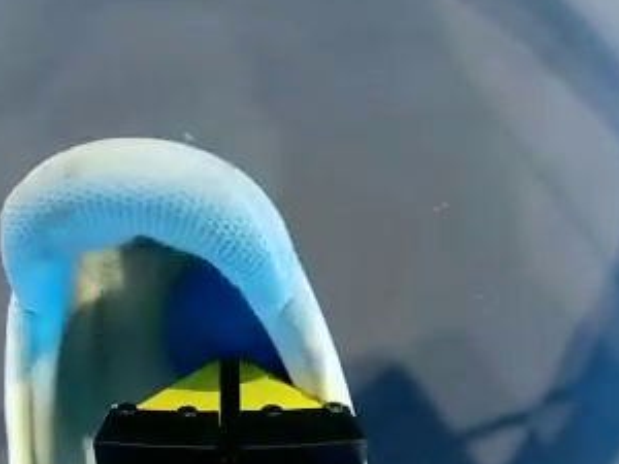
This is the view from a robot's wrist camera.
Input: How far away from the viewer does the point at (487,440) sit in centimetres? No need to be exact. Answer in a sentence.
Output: From the viewpoint of this photo, the point at (487,440) is 18 cm away.
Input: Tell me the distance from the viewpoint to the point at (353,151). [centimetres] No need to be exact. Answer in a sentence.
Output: Looking through the camera, the point at (353,151) is about 20 cm away.
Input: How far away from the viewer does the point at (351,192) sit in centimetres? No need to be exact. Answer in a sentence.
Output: The camera is separated from the point at (351,192) by 19 cm.
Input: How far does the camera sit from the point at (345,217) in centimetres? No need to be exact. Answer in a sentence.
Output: The estimated depth of the point at (345,217) from the camera is 19 cm.
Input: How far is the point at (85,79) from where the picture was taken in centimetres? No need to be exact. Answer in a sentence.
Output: The distance between the lens and the point at (85,79) is 17 cm.
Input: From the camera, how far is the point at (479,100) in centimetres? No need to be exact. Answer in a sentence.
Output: The depth of the point at (479,100) is 23 cm.
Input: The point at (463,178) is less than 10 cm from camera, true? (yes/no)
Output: No
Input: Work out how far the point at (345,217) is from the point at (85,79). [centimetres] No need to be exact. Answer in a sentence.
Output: The straight-line distance between the point at (345,217) and the point at (85,79) is 14 cm.
